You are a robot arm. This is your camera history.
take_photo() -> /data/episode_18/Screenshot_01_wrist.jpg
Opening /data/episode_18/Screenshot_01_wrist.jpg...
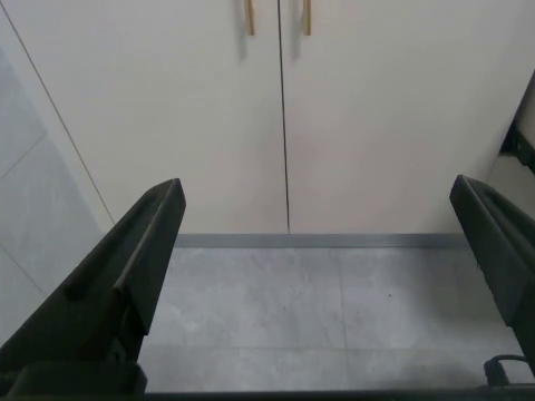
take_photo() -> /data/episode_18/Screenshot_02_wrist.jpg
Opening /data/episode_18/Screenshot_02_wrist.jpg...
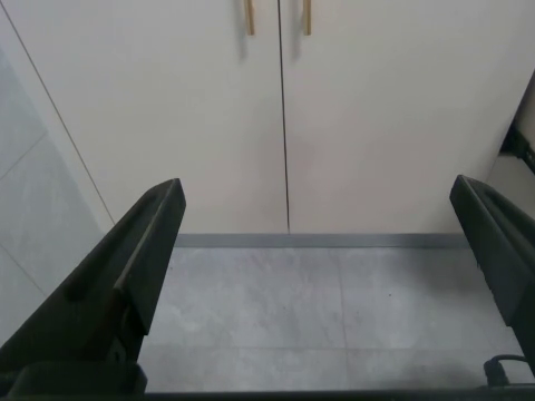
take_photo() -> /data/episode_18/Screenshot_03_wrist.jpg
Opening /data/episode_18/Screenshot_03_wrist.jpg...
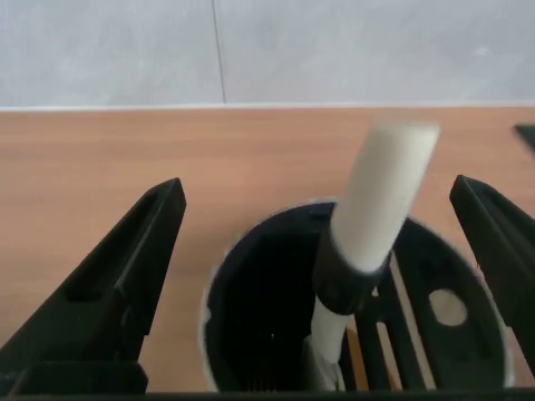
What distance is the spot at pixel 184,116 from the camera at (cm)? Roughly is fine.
That's 64 cm.

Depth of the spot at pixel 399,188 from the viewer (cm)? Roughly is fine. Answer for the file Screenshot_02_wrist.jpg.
Roughly 74 cm from the viewpoint.

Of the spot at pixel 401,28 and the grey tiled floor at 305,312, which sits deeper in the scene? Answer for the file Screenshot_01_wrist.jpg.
The grey tiled floor at 305,312 is the farther one.

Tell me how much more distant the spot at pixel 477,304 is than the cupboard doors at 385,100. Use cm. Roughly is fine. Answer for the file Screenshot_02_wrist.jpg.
The gap is 19 cm.

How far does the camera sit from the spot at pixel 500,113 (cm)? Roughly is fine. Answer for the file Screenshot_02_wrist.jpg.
The depth is 61 cm.

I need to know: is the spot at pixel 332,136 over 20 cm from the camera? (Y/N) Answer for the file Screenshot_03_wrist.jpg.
Y.

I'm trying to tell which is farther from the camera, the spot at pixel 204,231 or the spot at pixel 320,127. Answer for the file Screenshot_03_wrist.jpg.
The spot at pixel 320,127 lies farther out.

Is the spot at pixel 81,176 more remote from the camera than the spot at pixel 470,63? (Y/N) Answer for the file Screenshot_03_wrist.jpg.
N.

